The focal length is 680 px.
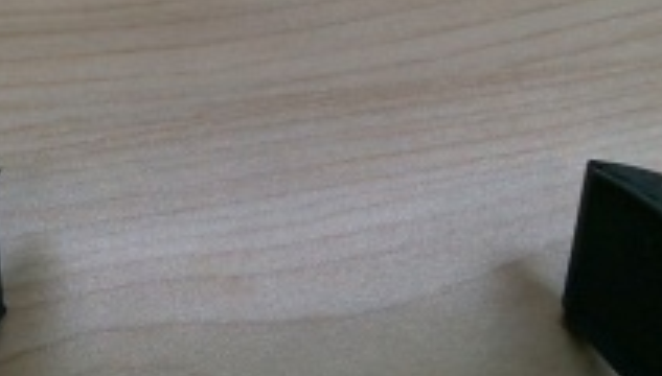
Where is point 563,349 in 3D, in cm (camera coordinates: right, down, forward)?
(3.3, 2.4, 10.8)

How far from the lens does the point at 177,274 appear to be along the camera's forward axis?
104 mm

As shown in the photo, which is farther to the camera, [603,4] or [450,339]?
[603,4]

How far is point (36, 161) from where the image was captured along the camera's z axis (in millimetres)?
107

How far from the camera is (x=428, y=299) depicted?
0.108 m

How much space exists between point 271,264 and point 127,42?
4.9 cm

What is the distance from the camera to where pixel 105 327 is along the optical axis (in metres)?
0.099

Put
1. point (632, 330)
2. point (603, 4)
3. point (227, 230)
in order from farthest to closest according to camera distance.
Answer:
1. point (603, 4)
2. point (227, 230)
3. point (632, 330)

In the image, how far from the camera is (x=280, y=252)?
0.352ft

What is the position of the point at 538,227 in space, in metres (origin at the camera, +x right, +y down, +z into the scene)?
(0.032, 0.006, 0.115)

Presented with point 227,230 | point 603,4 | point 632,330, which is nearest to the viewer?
point 632,330

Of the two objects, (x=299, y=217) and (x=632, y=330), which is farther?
(x=299, y=217)

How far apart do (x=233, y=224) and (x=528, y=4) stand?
7.1 cm

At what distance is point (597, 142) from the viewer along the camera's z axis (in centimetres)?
12.3

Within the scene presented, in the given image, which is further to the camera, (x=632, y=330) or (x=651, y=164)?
(x=651, y=164)

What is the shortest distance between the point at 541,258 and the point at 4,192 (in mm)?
86

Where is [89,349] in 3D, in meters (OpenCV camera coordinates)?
(-0.036, 0.024, 0.097)

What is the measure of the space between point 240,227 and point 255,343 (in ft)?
0.060

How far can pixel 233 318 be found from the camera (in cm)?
10.2

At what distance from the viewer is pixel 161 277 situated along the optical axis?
0.338 feet

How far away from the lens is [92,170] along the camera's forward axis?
0.108 metres

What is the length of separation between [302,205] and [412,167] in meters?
0.020

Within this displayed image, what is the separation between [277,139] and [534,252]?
44 mm
